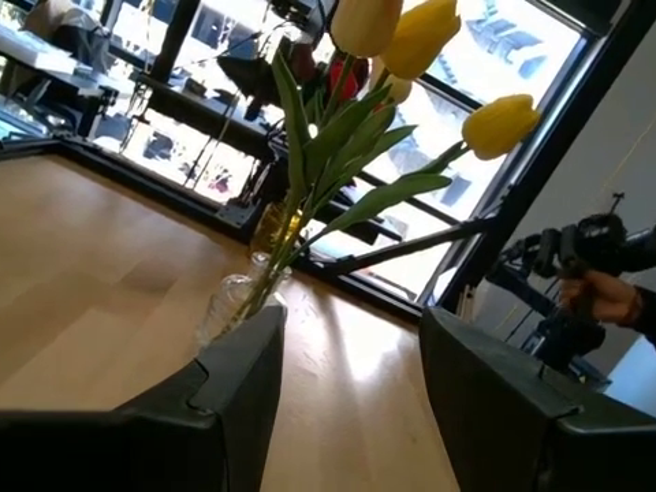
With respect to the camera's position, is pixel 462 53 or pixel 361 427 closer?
pixel 361 427

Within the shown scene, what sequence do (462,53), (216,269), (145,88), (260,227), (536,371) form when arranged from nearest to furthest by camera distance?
(536,371) < (216,269) < (260,227) < (145,88) < (462,53)

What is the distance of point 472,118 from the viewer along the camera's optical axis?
0.885 ft

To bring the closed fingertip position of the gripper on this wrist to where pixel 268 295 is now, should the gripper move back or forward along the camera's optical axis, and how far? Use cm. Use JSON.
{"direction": "forward", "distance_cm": 25.4}

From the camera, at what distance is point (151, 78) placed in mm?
1041

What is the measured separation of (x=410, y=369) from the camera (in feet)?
2.10

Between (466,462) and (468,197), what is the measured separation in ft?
12.79

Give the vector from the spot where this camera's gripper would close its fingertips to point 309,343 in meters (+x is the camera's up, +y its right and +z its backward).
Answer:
(-0.103, -0.027, -0.447)

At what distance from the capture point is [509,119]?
26.4cm

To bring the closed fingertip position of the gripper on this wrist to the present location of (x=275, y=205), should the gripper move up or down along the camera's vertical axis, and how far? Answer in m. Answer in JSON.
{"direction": "up", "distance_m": 0.088}

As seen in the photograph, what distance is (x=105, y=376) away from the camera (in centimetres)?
33.1

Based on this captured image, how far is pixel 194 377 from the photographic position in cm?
6.7

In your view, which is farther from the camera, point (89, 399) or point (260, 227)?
point (260, 227)

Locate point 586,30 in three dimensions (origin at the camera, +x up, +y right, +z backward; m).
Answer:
(1.558, 1.867, -3.310)

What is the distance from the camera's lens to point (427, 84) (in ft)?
11.64

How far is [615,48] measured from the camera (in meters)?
0.72

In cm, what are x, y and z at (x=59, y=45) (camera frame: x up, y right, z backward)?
(130.1, -174.6, -275.2)

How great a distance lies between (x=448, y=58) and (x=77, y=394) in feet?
12.12

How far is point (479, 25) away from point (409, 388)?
350.6cm

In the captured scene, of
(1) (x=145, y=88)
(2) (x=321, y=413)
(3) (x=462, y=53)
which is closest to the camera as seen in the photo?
(2) (x=321, y=413)

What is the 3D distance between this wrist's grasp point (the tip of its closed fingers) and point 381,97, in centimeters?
17.9

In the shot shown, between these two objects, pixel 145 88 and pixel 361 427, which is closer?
pixel 361 427

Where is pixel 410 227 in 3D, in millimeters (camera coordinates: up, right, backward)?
(160, 711, -3915)

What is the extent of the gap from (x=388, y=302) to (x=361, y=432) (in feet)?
1.28

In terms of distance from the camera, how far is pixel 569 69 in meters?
3.44

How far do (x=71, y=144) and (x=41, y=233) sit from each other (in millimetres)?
339

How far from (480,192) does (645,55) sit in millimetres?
1380
